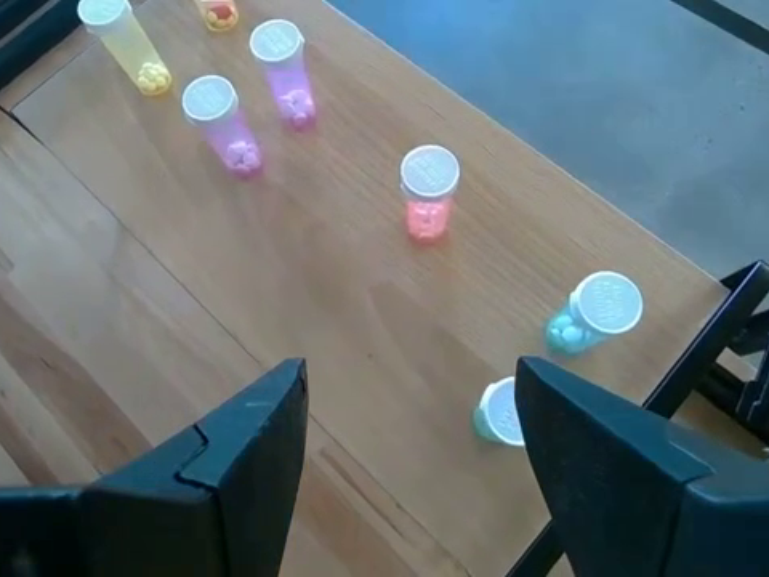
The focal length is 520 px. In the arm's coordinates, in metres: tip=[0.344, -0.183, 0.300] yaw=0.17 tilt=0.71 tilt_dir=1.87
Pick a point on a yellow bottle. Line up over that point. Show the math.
Yellow bottle: at (120, 23)
Going straight down, the gripper lands at: (426, 432)
Error right in the image ≈ -0.156 m
Error up in the image ≈ 0.206 m
Image right, in the arm's axes = (cos(yaw), sin(yaw)) = (cos(0.17), sin(0.17)) = (0.986, 0.169)
Image up, in the arm's axes = (-sin(yaw), cos(yaw)) = (-0.169, 0.986)
Move = error right × image right + error up × image up = -0.156 × (0.986, 0.169) + 0.206 × (-0.169, 0.986) = (-0.189, 0.177) m
Goal = tip + move = (0.344, -0.183) + (-0.189, 0.177) = (0.155, -0.006) m
Distance to move = √((-0.189)² + 0.177²) = 0.259 m
Already lined up (within 0.02 m)? 0.259 ≥ 0.02, so no
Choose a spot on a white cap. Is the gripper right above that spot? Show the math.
White cap: at (607, 305)
Going straight down, the gripper lands at: (426, 432)
Error right in the image ≈ 0.075 m
Error up in the image ≈ 0.045 m
Image right, in the arm's axes = (cos(yaw), sin(yaw)) = (cos(0.17), sin(0.17)) = (0.986, 0.169)
Image up, in the arm's axes = (-sin(yaw), cos(yaw)) = (-0.169, 0.986)
Move = error right × image right + error up × image up = 0.075 × (0.986, 0.169) + 0.045 × (-0.169, 0.986) = (0.066, 0.057) m
Goal = tip + move = (0.344, -0.183) + (0.066, 0.057) = (0.410, -0.126) m
Distance to move = √(0.066² + 0.057²) = 0.087 m
Lined up (within 0.02 m)? 0.087 ≥ 0.02, so no
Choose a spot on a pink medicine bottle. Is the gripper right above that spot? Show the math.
Pink medicine bottle: at (212, 111)
Going straight down, the gripper lands at: (426, 432)
Error right in the image ≈ -0.099 m
Error up in the image ≈ 0.146 m
Image right, in the arm's axes = (cos(yaw), sin(yaw)) = (cos(0.17), sin(0.17)) = (0.986, 0.169)
Image up, in the arm's axes = (-sin(yaw), cos(yaw)) = (-0.169, 0.986)
Move = error right × image right + error up × image up = -0.099 × (0.986, 0.169) + 0.146 × (-0.169, 0.986) = (-0.122, 0.127) m
Goal = tip + move = (0.344, -0.183) + (-0.122, 0.127) = (0.222, -0.056) m
Distance to move = √((-0.122)² + 0.127²) = 0.176 m
Lined up (within 0.02 m)? 0.176 ≥ 0.02, so no
